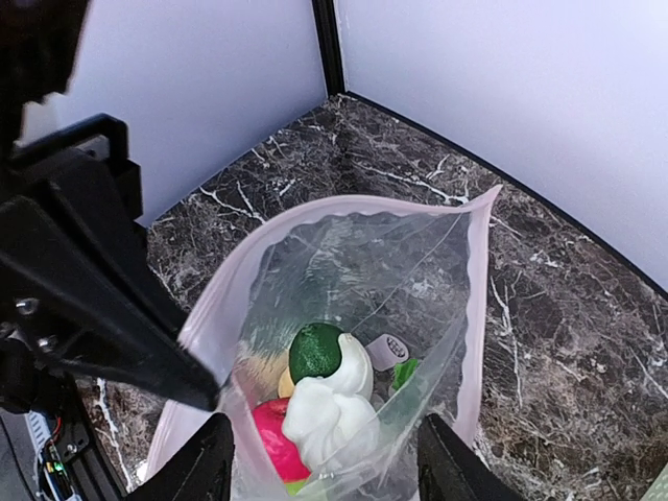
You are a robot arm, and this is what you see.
Of the spot at pixel (100, 85) and the spot at pixel (154, 87), the more remote from the camera is the spot at pixel (154, 87).
The range from the camera to the spot at pixel (342, 132) is 62 cm.
Of the spot at pixel (140, 292) and the spot at pixel (572, 396), the shallower in depth is the spot at pixel (140, 292).
The spot at pixel (73, 170) lies at roughly 9 cm from the camera.
Seen from the camera, the spot at pixel (270, 139) lies at a depth of 64 cm.
The distance separating the spot at pixel (572, 396) and the spot at pixel (140, 292) is roughly 45 cm.
